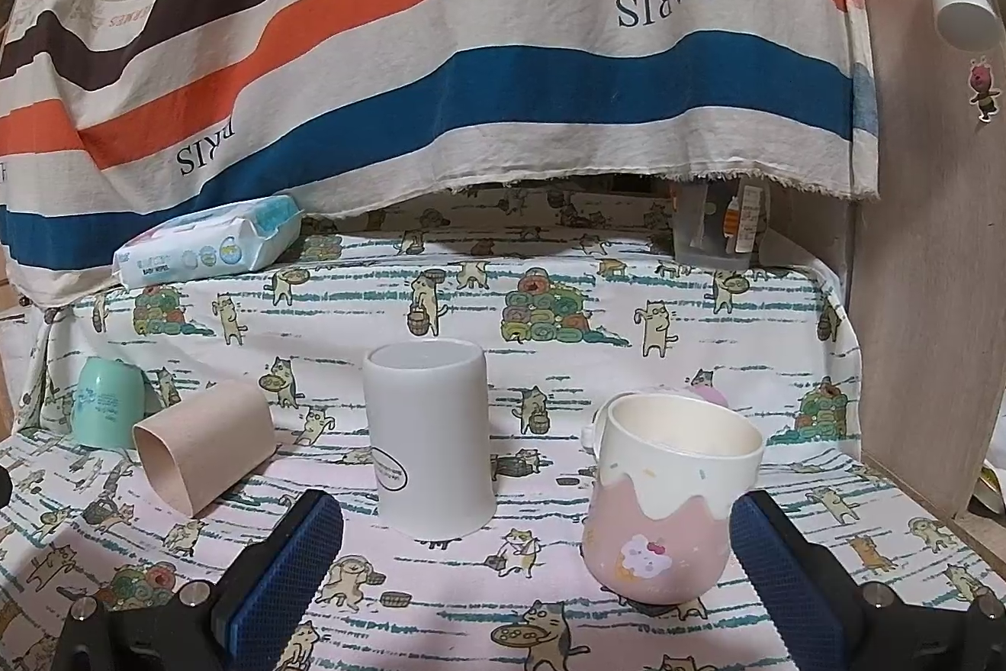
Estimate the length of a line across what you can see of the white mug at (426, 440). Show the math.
Physical size ≈ 7.3 cm
Endpoints: (370, 444), (489, 436)
Apparent size = √((489 - 370)² + (444 - 436)²) = 119 px
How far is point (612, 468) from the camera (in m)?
0.214
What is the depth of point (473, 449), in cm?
27.3
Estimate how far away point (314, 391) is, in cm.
40.5
